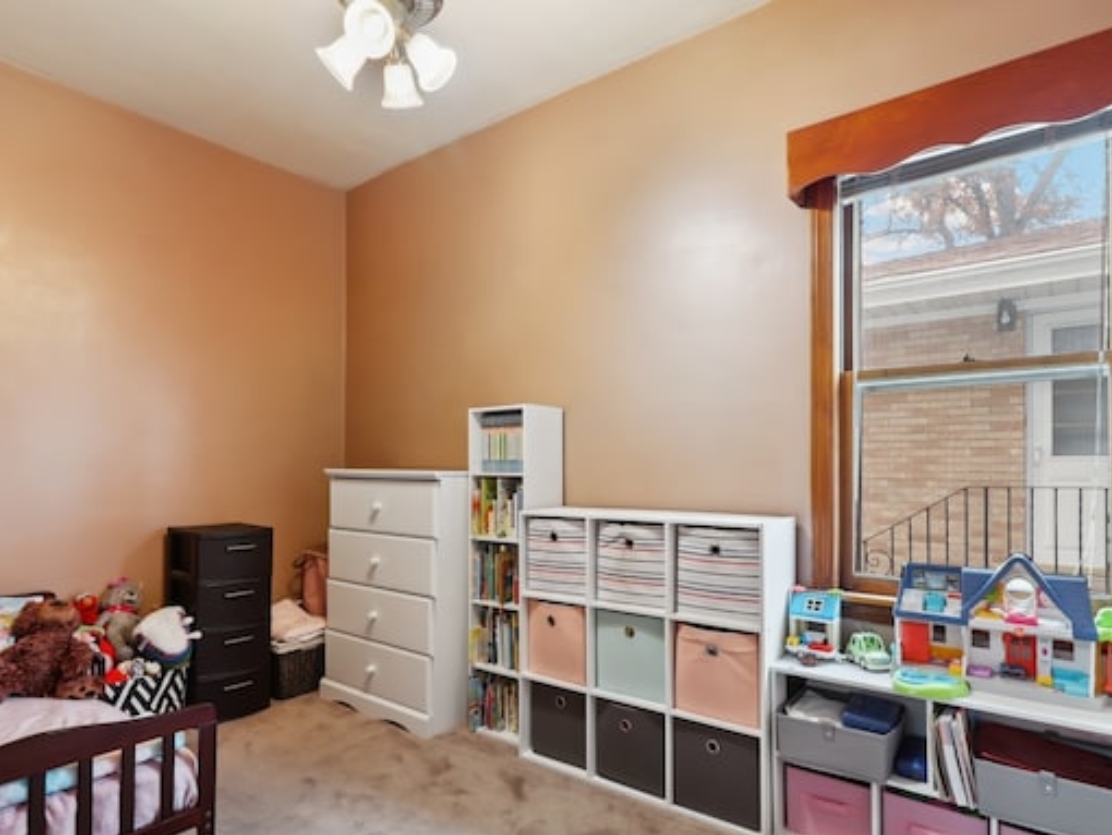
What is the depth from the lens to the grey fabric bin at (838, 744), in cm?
198.4
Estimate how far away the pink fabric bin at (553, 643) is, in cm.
261.5
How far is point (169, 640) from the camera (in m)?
2.83
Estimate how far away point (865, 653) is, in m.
2.10
